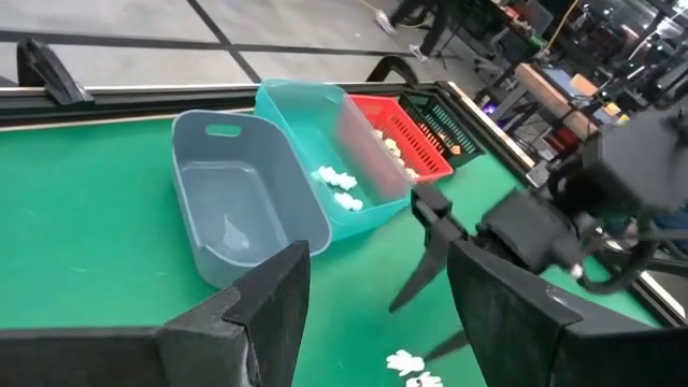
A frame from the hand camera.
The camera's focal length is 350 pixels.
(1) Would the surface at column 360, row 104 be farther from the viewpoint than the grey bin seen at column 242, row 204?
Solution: yep
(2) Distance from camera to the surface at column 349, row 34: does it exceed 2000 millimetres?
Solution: yep
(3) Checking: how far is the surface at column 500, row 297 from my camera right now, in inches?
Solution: 3.0 inches
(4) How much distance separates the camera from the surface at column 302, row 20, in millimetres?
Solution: 2879 millimetres
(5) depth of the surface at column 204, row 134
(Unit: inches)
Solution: 12.5 inches
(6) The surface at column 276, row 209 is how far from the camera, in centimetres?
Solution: 34.4 centimetres
